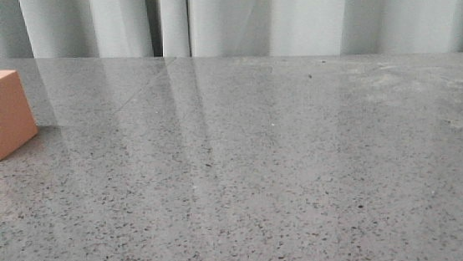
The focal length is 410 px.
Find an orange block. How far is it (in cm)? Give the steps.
Pixel: (17, 124)
Endpoints: (18, 76), (18, 146)
Size in the image = 146 - 76 = 70 px
Physical size ≈ 6.2 cm
Distance = focal length · physical size / size in the image = 410 · 6.2 / 70 = 36.3 cm
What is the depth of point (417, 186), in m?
0.294
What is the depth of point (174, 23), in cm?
62.0
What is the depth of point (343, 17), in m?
0.604
